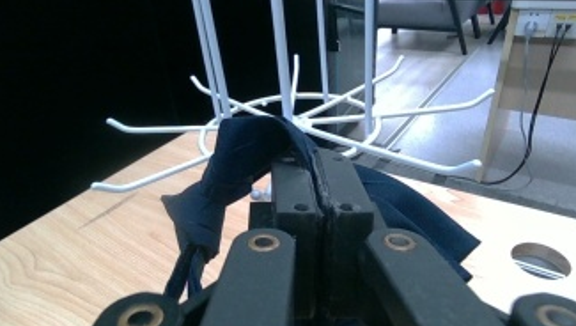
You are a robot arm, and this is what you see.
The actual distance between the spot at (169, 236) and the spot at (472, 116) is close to 193 cm.
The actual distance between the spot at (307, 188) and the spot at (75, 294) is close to 39 cm.
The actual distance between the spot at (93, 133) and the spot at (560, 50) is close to 144 cm.
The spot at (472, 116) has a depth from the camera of 201 cm.
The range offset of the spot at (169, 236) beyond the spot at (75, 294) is 7 cm.
